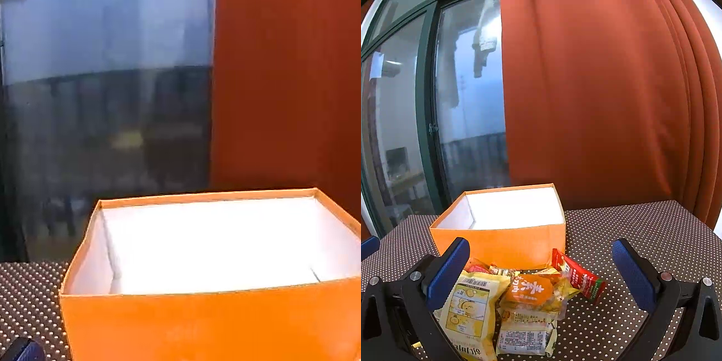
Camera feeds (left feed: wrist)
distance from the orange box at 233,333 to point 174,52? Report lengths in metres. approximately 0.479 m
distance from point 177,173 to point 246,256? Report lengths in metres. approximately 0.242 m
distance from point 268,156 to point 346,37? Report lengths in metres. approximately 0.188 m
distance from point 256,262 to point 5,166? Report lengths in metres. approximately 0.475 m
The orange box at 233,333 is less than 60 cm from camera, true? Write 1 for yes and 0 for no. 1
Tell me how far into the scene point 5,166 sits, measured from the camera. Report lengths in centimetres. approximately 67.4 cm
